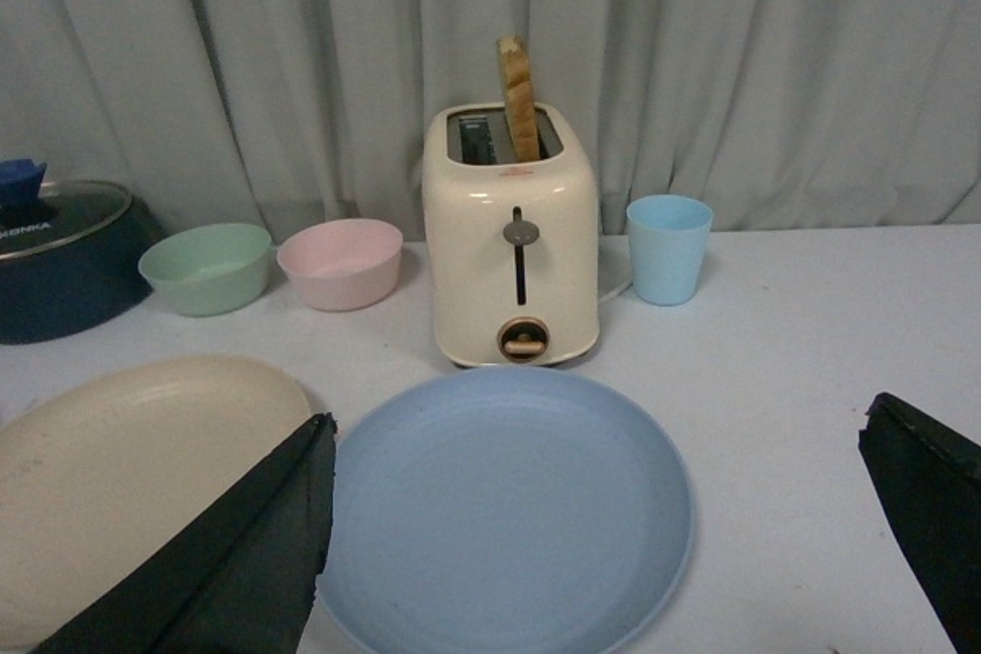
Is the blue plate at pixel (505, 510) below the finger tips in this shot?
Yes.
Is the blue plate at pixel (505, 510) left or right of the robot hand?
Left, judging by the image.
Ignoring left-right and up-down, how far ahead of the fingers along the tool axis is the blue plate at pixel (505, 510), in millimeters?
Close to 191mm.
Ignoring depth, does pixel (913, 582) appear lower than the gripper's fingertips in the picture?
Yes.
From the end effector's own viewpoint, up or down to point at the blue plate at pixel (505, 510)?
Down, in the camera frame.
